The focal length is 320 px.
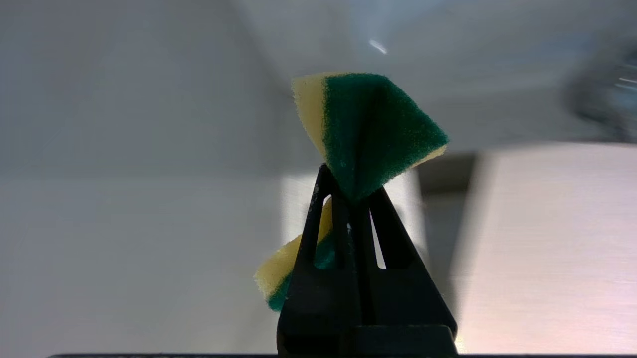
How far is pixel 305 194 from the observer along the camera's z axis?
50.6cm

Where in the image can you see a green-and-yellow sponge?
(373, 129)
